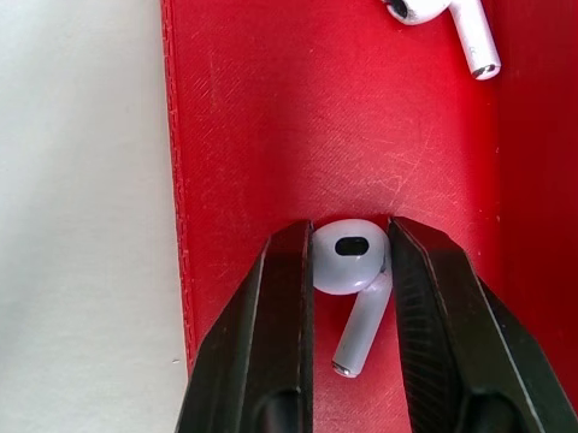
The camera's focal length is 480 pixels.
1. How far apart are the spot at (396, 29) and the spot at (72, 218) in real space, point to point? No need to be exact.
84mm
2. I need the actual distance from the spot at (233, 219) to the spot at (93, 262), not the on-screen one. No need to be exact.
33mm
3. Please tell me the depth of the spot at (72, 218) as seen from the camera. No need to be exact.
111mm
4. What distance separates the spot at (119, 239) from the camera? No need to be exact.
111mm
